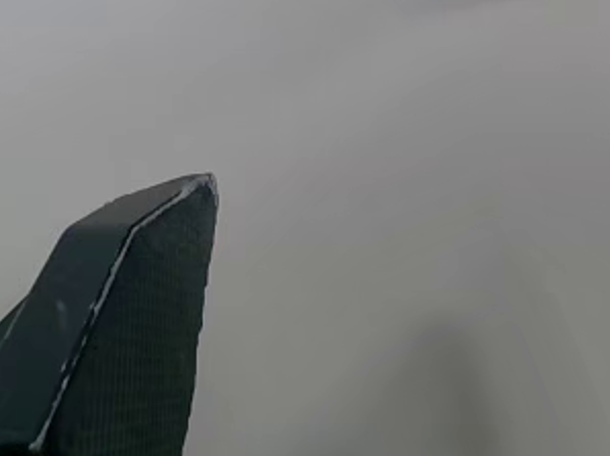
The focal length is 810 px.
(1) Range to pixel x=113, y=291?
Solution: 7.3 cm.
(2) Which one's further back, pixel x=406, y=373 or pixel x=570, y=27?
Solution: Pixel x=570, y=27.
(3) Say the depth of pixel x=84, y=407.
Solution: 6.7 cm.
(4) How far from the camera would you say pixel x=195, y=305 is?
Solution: 9.7 cm.
